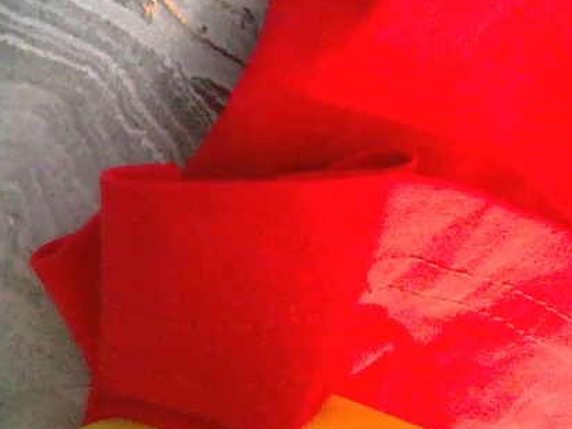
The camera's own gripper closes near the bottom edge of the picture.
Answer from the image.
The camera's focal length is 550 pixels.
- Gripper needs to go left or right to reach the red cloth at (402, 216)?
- Right, judging by the image.
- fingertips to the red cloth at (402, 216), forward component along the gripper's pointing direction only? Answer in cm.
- 1.3 cm forward.
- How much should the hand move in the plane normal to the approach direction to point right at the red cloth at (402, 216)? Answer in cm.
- The gripper should go 2.6 cm right and 3.0 cm up.
